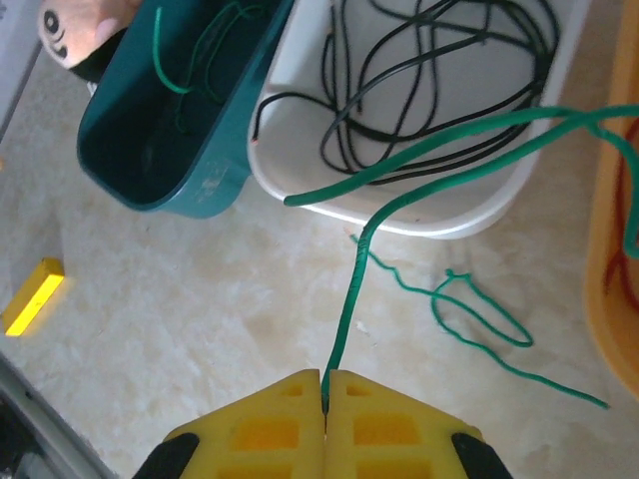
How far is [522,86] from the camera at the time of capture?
0.764 ft

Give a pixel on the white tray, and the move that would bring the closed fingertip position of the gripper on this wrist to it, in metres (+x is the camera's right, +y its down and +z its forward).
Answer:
[469,215], offset (0.065, -0.048, 0.078)

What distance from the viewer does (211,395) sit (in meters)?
0.293

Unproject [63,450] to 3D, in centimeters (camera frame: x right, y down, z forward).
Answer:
(-23.5, 19.0, 35.6)

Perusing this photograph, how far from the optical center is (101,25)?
0.358m

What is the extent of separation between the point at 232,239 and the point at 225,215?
24mm

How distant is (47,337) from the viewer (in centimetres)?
40.3

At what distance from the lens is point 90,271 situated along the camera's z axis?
15.52 inches

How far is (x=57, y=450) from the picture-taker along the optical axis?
360 millimetres

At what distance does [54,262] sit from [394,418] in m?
0.457

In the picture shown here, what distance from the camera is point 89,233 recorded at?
1.345ft

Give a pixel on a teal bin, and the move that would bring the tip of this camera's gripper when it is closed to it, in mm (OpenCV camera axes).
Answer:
(170, 160), offset (-142, -115, 277)

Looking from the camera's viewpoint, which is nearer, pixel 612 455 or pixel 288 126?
pixel 612 455

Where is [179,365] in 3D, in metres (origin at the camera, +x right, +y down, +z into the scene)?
(-0.113, 0.098, 0.313)

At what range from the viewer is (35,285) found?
0.408 meters

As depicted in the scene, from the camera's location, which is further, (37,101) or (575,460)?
(37,101)

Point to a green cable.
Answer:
(352,290)

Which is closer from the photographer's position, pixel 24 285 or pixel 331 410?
pixel 331 410

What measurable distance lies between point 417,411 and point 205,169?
9.20 inches

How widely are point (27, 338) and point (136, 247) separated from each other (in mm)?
181
